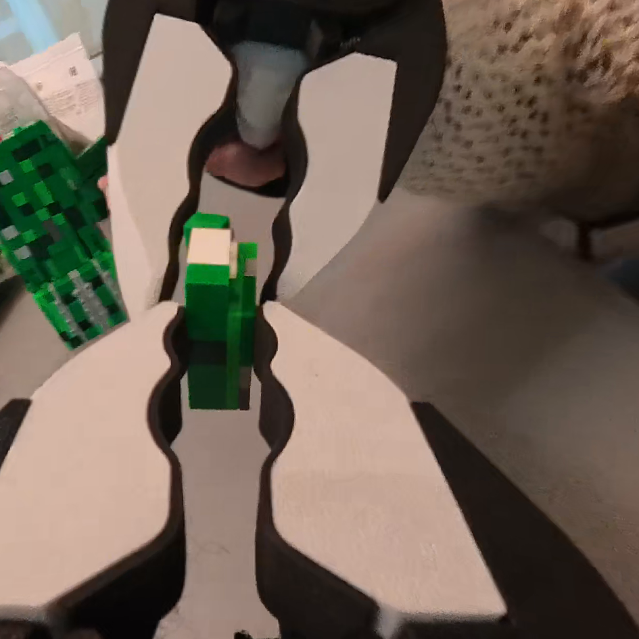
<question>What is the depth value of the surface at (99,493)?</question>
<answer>Approximately 2.8 in.</answer>
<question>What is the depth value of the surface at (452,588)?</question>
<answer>Approximately 2.7 in.</answer>
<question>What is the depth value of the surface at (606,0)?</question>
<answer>Approximately 10.8 in.</answer>
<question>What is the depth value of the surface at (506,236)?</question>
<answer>Approximately 13.0 in.</answer>
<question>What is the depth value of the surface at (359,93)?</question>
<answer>Approximately 6.3 in.</answer>
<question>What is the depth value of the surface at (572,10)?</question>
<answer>Approximately 11.1 in.</answer>
